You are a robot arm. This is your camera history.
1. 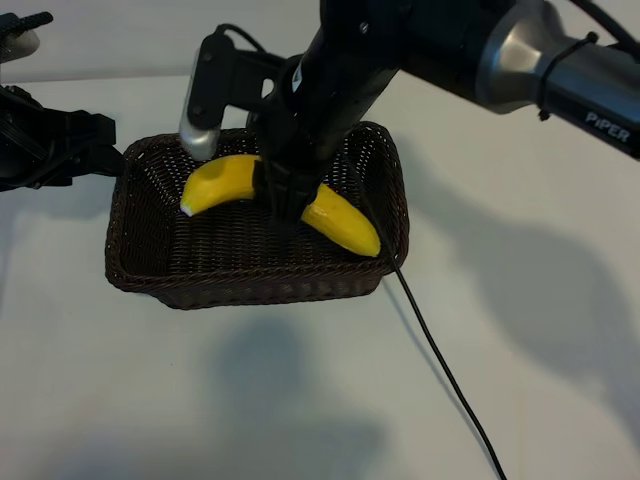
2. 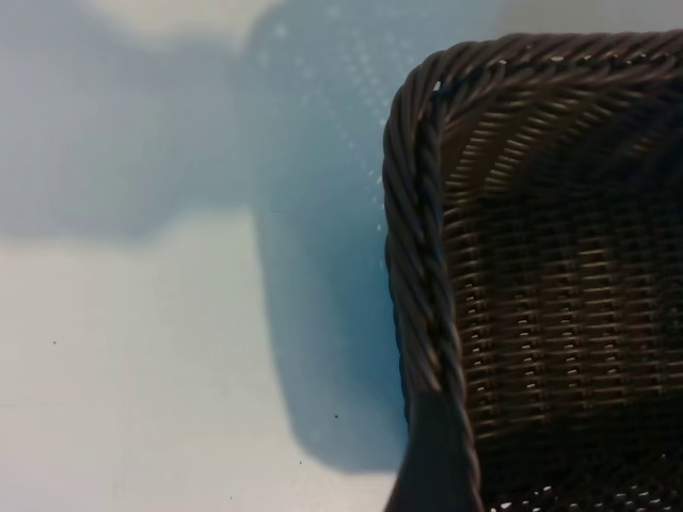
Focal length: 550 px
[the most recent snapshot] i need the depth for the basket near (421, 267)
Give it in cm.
about 15 centimeters

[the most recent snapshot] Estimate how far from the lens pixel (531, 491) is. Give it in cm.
about 22 centimeters

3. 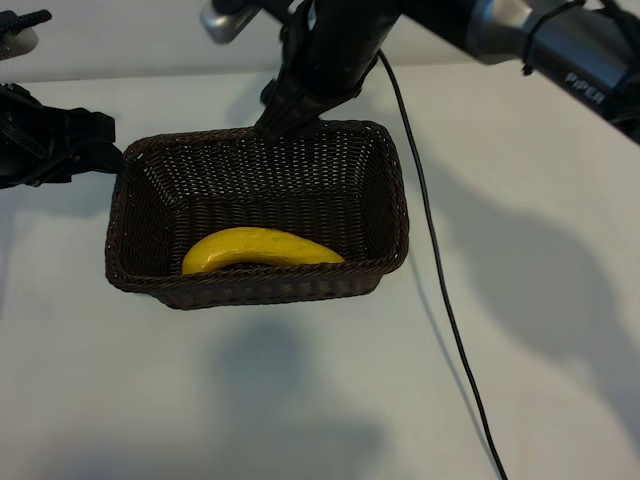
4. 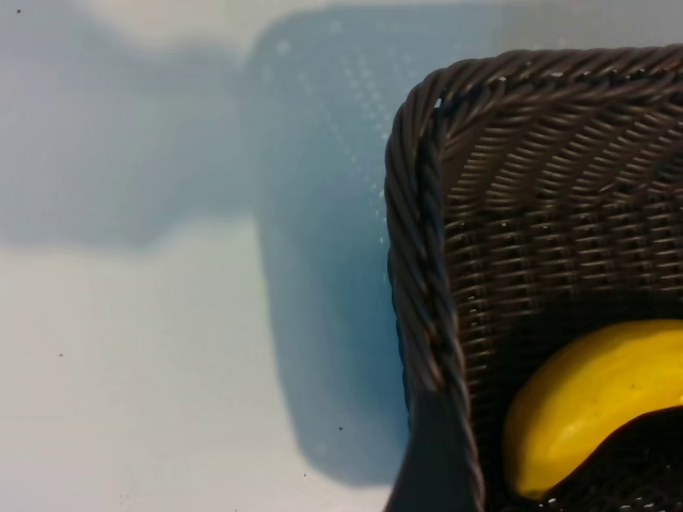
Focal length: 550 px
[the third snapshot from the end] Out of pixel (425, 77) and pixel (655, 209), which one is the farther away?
pixel (655, 209)

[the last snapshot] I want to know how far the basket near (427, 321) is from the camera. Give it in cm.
about 15 centimeters

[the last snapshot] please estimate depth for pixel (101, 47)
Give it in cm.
about 21 centimeters

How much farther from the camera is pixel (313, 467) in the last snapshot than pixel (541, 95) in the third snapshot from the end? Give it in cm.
4 centimeters

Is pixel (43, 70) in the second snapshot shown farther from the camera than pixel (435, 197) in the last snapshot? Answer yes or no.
yes

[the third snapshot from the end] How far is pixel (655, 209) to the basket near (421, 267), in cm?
about 16 centimeters

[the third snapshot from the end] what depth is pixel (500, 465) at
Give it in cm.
about 22 centimeters

